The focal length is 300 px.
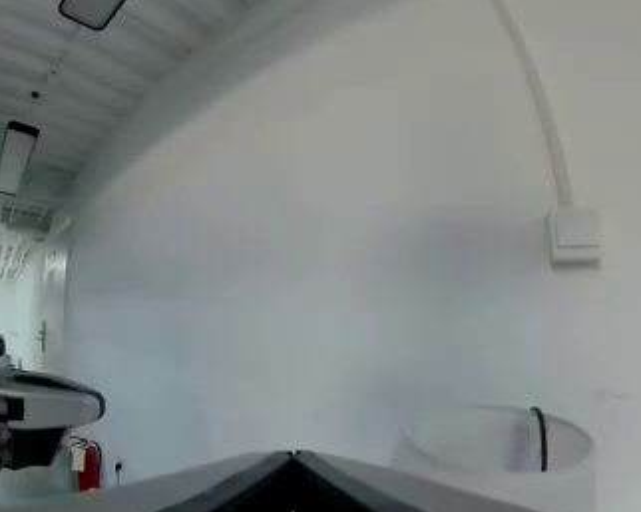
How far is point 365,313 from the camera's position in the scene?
651 millimetres

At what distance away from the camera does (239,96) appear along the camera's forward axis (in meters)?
1.10

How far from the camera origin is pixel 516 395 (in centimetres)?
45.2

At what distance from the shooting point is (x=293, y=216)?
2.698ft

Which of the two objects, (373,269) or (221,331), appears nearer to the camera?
(373,269)

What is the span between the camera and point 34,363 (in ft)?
9.36

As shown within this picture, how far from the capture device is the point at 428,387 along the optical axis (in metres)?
0.54

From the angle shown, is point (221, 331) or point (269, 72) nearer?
point (221, 331)

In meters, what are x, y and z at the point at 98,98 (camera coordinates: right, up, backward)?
(-1.533, 1.174, -1.771)

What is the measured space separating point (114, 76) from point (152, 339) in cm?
171.4

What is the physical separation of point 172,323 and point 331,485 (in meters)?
1.17

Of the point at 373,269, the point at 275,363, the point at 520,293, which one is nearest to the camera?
the point at 520,293

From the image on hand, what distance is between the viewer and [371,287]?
2.160 ft

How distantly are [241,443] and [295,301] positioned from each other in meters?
0.47

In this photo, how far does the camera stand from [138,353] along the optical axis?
121.1 centimetres

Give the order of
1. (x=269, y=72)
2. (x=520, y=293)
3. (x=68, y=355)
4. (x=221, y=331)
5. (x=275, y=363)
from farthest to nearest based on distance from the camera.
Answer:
1. (x=68, y=355)
2. (x=269, y=72)
3. (x=221, y=331)
4. (x=275, y=363)
5. (x=520, y=293)

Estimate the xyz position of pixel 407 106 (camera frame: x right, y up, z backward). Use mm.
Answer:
(207, 364, -700)

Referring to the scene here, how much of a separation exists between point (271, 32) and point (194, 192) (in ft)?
2.31

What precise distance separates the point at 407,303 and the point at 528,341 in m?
0.24

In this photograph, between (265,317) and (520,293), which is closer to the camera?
(520,293)

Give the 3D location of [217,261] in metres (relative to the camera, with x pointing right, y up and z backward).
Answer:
(-0.339, -0.014, -0.971)

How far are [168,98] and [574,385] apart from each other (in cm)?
202.7

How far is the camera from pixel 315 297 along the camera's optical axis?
732 millimetres
